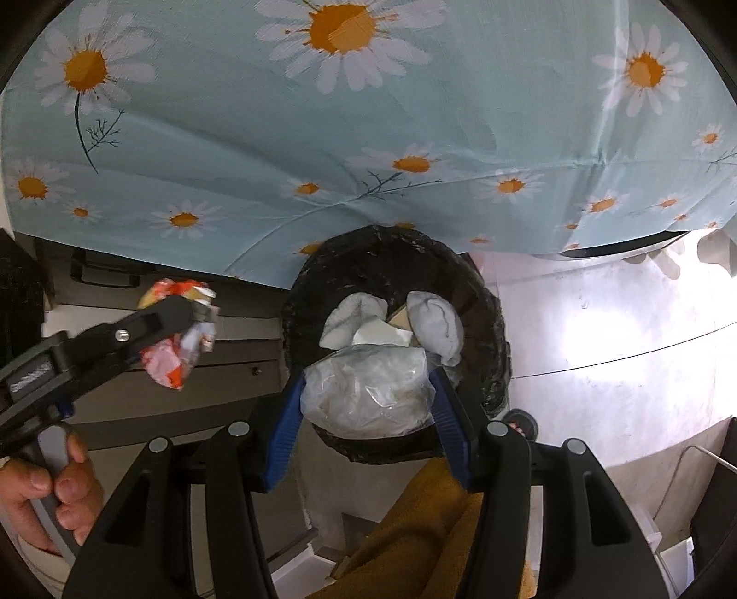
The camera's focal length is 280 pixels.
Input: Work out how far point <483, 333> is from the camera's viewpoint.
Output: 26.1 cm
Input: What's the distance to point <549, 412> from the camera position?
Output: 61.8 cm
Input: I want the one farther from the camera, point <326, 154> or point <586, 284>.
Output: point <586, 284>
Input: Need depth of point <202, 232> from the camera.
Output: 21.0 cm
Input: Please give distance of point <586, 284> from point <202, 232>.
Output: 82.6 cm
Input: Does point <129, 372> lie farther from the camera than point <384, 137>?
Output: yes
